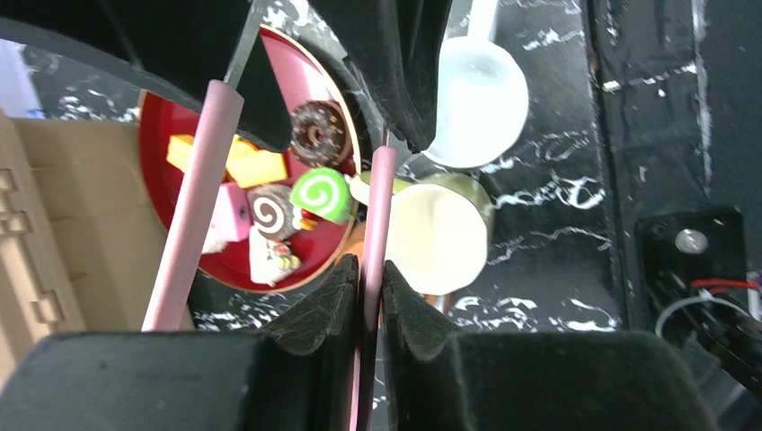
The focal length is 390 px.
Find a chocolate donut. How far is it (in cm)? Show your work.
Pixel: (318, 132)
Edges: (320, 101), (320, 166)
Size in the image = 166 - 101 = 65 px
Physical size: about 6.2 cm
Distance from the camera = focal length * physical size / size in the image = 390 * 6.2 / 65 = 37.2 cm
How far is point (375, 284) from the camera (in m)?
0.113
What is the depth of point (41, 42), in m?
0.089
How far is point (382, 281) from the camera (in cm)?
11.5
